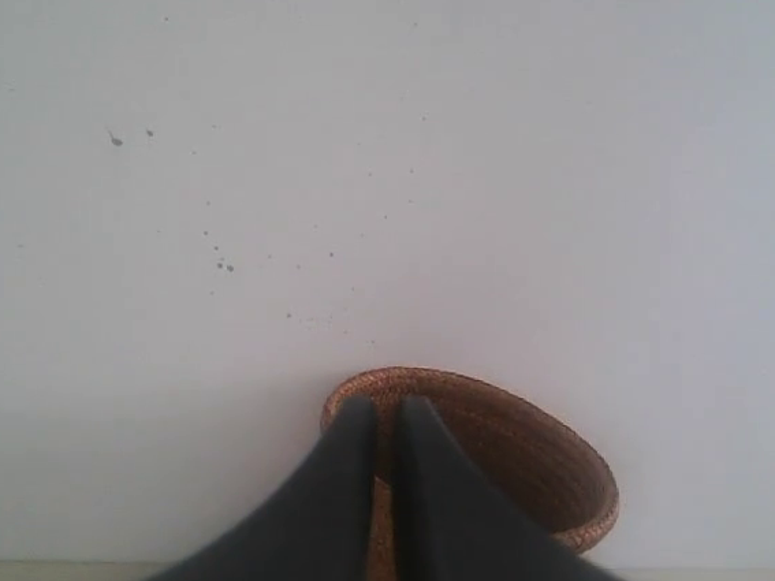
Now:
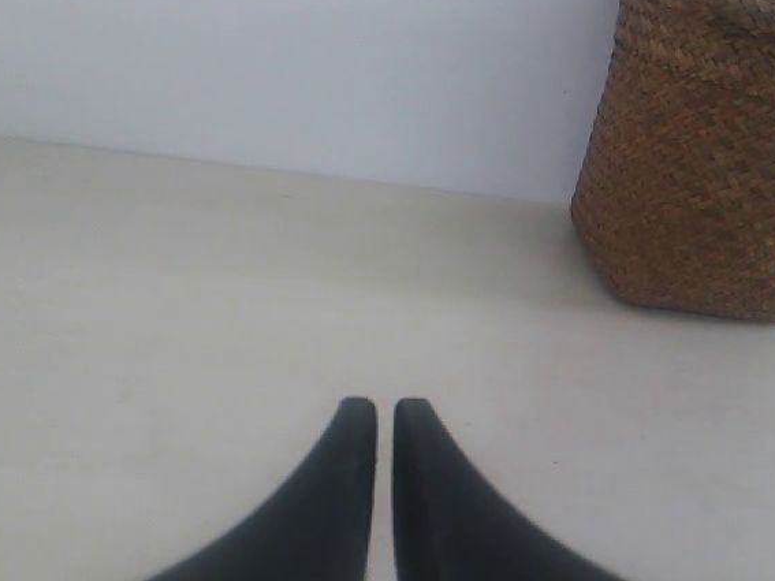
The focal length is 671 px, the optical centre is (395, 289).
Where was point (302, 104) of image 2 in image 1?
[34, 499]
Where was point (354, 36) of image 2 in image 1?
[92, 438]
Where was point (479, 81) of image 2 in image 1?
[219, 468]
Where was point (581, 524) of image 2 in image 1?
out of view
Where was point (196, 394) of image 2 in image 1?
out of view
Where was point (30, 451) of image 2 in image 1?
out of view
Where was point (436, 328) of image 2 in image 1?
out of view
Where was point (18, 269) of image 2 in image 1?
out of view
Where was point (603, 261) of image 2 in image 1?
out of view
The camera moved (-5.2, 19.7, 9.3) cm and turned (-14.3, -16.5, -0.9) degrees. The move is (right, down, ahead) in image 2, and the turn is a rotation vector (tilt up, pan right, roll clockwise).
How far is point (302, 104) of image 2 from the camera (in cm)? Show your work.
In image 1: (34, 499)
Lens distortion: small
With the camera's turn undone = (34, 499) rotated by (14.3, 16.5, 0.9) degrees = (263, 309)
Disparity in y = 309 - 104 = 205 px
Pixels from centre = 309 - 289 = 20 px
Depth = (focal length × move down - pixels from centre × move ahead) / disparity = (671 × 19.7 - 20 × 9.3) / 205 = (13218.7 - 186) / 205 = 13032.7 / 205 = 63.6 cm
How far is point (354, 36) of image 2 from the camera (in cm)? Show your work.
In image 1: (92, 438)
Lens distortion: small
With the camera's turn undone = (92, 438) rotated by (14.3, 16.5, 0.9) degrees = (307, 259)
Disparity in y = 259 - 36 = 223 px
Pixels from centre = 259 - 289 = -30 px
Depth = (focal length × move down - pixels from centre × move ahead) / disparity = (671 × 19.7 - (-30) × 9.3) / 223 = (13218.7 - (-279)) / 223 = 13497.7 / 223 = 60.5 cm
